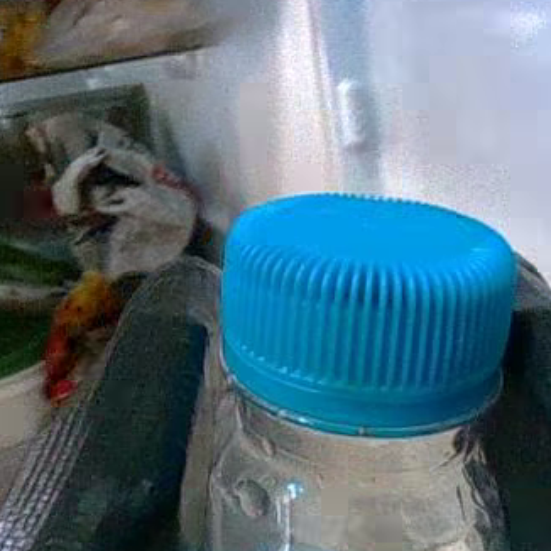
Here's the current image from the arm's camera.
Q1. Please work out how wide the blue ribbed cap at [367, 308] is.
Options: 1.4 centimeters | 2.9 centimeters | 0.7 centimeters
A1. 2.9 centimeters

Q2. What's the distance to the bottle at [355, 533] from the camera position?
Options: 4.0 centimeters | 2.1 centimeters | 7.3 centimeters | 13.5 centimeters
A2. 7.3 centimeters

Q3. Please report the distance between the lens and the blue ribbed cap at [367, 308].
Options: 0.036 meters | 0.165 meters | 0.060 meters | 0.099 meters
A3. 0.060 meters

